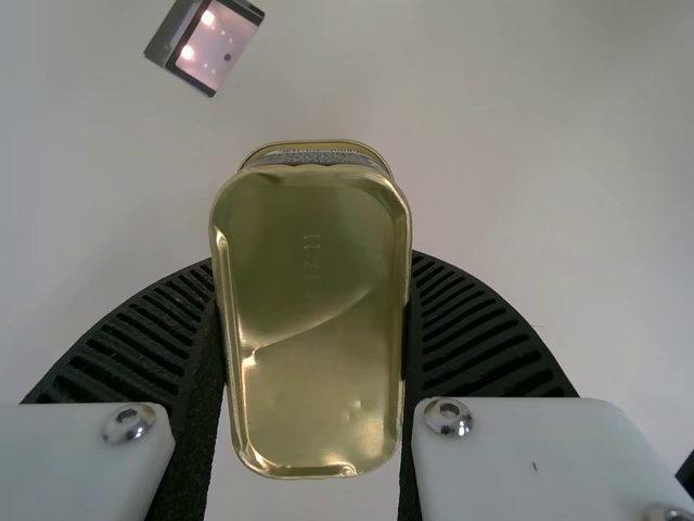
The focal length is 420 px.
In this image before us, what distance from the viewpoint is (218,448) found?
252mm

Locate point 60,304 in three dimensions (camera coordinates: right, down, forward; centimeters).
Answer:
(-17.5, 3.1, 25.6)

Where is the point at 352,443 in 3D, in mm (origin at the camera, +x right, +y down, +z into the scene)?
(2, 53, 118)

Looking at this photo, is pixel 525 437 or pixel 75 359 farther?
pixel 75 359

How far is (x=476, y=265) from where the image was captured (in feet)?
0.806

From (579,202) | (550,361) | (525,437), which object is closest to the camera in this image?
(525,437)

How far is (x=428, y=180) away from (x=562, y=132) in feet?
0.267

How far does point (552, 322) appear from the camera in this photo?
24.5 cm

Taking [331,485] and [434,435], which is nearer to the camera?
[434,435]

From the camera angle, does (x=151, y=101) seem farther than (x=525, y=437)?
Yes

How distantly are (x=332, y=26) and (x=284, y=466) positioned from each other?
0.231m

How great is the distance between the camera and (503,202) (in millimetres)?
244

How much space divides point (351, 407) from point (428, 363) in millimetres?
36

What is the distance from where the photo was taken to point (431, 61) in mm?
244

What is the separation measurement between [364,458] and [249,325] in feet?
0.169

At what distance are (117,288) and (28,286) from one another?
5.7 cm

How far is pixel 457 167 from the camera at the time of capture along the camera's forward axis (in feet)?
0.803

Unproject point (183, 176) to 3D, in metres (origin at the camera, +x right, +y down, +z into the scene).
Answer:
(-0.097, -0.046, 0.251)

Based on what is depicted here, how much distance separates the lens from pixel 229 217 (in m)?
0.098

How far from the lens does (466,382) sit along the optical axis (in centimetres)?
8.2

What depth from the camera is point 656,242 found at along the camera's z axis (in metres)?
0.241

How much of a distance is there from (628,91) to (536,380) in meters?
0.233

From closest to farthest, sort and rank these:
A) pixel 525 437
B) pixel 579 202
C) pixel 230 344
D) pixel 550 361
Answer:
pixel 525 437
pixel 550 361
pixel 230 344
pixel 579 202
